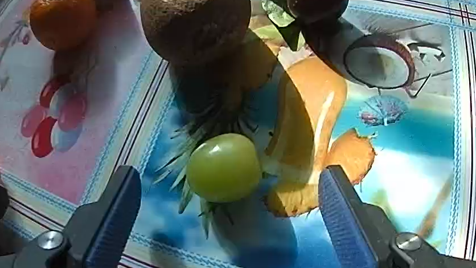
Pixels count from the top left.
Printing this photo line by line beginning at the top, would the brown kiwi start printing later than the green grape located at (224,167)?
no
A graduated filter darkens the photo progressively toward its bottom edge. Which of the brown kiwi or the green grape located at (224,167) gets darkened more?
the green grape
